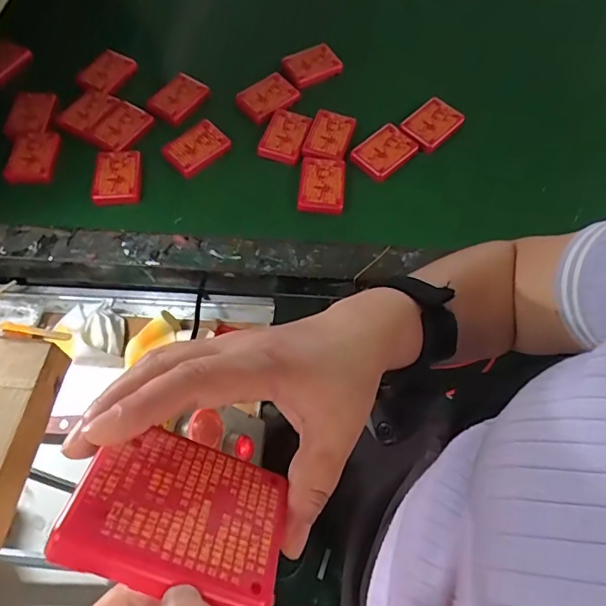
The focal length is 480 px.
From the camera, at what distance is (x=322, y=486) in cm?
21.2

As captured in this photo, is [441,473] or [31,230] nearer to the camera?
[441,473]

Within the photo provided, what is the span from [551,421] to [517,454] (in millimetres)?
21

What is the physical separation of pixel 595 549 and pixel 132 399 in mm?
180

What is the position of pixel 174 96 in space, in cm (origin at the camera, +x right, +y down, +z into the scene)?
(-18.2, -29.3, 67.1)

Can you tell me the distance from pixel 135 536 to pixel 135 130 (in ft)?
1.944

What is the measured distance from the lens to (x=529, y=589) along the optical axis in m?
0.193

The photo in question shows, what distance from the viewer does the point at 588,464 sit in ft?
0.635

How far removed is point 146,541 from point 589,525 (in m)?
0.163

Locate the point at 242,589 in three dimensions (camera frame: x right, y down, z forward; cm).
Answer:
(-2.1, 9.9, 17.1)

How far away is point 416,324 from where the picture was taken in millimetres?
279

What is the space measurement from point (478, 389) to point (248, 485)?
332 mm

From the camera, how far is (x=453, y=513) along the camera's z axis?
12.64 inches

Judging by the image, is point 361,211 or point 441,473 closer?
point 441,473

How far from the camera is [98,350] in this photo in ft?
1.842

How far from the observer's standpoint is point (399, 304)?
0.281 m

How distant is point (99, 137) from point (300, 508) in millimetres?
597

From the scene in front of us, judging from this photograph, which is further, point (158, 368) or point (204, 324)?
point (204, 324)

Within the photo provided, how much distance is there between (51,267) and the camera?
58.6 cm

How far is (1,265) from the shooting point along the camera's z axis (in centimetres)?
59.8

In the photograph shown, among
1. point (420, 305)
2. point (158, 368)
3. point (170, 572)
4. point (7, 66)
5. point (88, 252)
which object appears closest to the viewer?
point (170, 572)

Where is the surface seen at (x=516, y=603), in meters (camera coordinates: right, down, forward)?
(0.086, 0.120, 0.196)

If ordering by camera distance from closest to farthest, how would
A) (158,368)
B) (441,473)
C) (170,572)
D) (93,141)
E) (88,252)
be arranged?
(170,572)
(158,368)
(441,473)
(88,252)
(93,141)
